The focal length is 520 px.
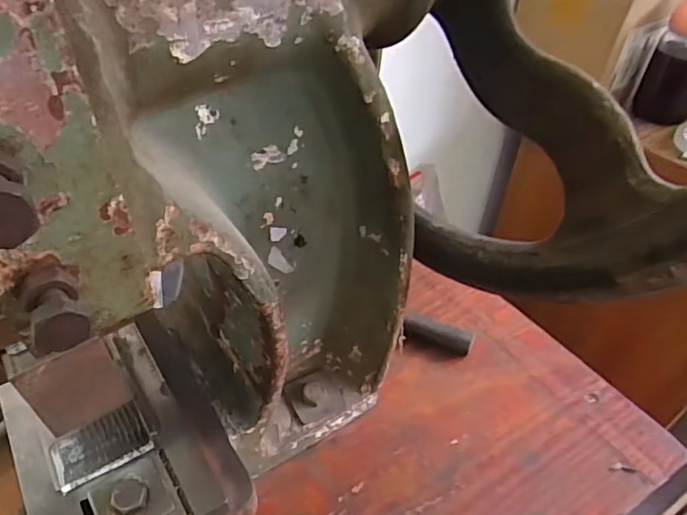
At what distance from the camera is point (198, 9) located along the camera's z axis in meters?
0.194

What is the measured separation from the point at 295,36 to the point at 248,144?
6.8cm

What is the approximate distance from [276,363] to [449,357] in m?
0.213

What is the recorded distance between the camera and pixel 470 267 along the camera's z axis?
0.362 metres

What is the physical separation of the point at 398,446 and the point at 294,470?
8.5 cm

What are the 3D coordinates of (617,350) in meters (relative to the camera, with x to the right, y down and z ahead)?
(0.453, 0.161, 0.944)

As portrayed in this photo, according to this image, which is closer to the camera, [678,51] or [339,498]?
[339,498]

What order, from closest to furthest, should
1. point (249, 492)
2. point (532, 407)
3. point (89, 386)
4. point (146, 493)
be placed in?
point (89, 386), point (146, 493), point (249, 492), point (532, 407)

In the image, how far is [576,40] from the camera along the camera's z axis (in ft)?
2.481

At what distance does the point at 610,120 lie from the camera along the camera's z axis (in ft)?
0.845

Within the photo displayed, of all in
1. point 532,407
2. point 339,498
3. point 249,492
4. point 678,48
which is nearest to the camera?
point 249,492

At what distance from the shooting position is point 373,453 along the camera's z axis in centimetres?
40.7

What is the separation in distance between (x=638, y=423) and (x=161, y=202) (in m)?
0.410

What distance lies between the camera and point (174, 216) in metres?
0.206

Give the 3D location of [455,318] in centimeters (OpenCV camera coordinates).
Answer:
(10.3, 6.0, 51.2)

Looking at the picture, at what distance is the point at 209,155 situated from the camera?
26.9 centimetres

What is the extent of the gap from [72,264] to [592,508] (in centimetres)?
38.5

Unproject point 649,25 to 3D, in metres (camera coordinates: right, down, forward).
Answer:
(0.364, -0.277, 0.723)

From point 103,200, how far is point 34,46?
0.049 metres

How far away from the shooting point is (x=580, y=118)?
27.0 centimetres

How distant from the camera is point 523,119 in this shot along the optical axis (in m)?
0.297

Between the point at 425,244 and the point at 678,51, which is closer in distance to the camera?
the point at 425,244

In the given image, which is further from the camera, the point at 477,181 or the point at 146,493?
the point at 477,181
